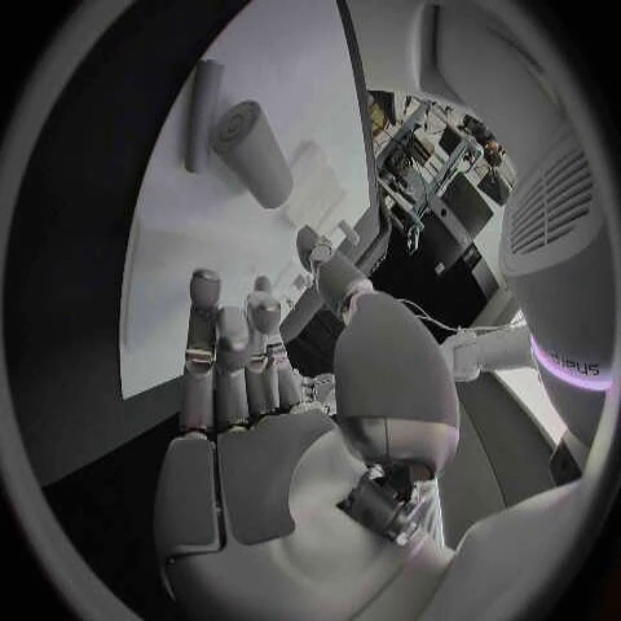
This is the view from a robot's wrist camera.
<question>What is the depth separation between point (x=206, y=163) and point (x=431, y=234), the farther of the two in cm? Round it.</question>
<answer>89</answer>
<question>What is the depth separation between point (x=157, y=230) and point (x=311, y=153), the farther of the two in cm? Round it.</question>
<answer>6</answer>
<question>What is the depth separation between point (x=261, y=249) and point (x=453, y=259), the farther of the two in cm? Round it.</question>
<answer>69</answer>
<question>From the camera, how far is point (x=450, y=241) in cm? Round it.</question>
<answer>87</answer>
